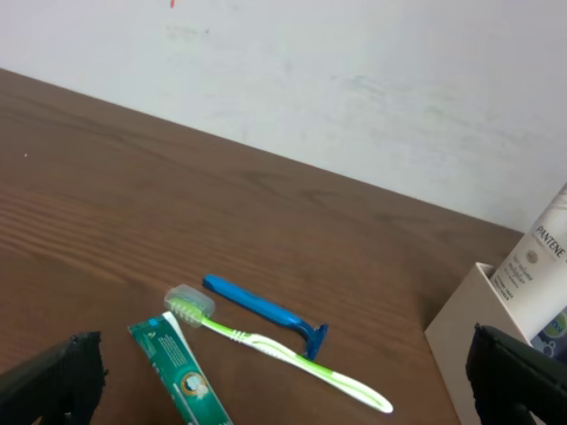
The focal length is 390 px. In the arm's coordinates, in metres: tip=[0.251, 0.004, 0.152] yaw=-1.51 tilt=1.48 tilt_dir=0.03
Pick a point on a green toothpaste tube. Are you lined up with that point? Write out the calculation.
Green toothpaste tube: at (178, 372)
Going straight down, the gripper lands: below the image
Error right in the image: about -0.016 m
Error up in the image: about 0.092 m
Image right, in the arm's axes = (cos(yaw), sin(yaw)) = (cos(-1.51), sin(-1.51)) = (0.061, -0.998)
Image up, in the arm's axes = (-sin(yaw), cos(yaw)) = (0.998, 0.061)
Move = error right * image right + error up * image up = -0.016 * (0.061, -0.998) + 0.092 * (0.998, 0.061) = (0.091, 0.022) m
Target = tip + move = (0.251, 0.004) + (0.091, 0.022) = (0.342, 0.026) m
Length of the move = sqrt(0.091^2 + 0.022^2) = 0.094 m
Lined up (within 0.02 m)? 0.094 >= 0.02, so no
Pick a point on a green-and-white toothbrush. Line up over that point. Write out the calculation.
Green-and-white toothbrush: at (275, 347)
Going straight down, the gripper lands: below the image
Error right in the image: about 0.050 m
Error up in the image: about 0.131 m
Image right, in the arm's axes = (cos(yaw), sin(yaw)) = (cos(-1.51), sin(-1.51)) = (0.061, -0.998)
Image up, in the arm's axes = (-sin(yaw), cos(yaw)) = (0.998, 0.061)
Move = error right * image right + error up * image up = 0.050 * (0.061, -0.998) + 0.131 * (0.998, 0.061) = (0.134, -0.042) m
Target = tip + move = (0.251, 0.004) + (0.134, -0.042) = (0.385, -0.038) m
Length of the move = sqrt(0.134^2 + (-0.042)^2) = 0.140 m
Lined up already (within 0.02 m)? 0.140 >= 0.02, so no
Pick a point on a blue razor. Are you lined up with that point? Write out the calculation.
Blue razor: at (265, 309)
Going straight down, the gripper lands: below the image
Error right in the image: about 0.040 m
Error up in the image: about 0.165 m
Image right, in the arm's axes = (cos(yaw), sin(yaw)) = (cos(-1.51), sin(-1.51)) = (0.061, -0.998)
Image up, in the arm's axes = (-sin(yaw), cos(yaw)) = (0.998, 0.061)
Move = error right * image right + error up * image up = 0.040 * (0.061, -0.998) + 0.165 * (0.998, 0.061) = (0.167, -0.030) m
Target = tip + move = (0.251, 0.004) + (0.167, -0.030) = (0.418, -0.026) m
Length of the move = sqrt(0.167^2 + (-0.030)^2) = 0.170 m
Lined up (within 0.02 m)? 0.170 >= 0.02, so no
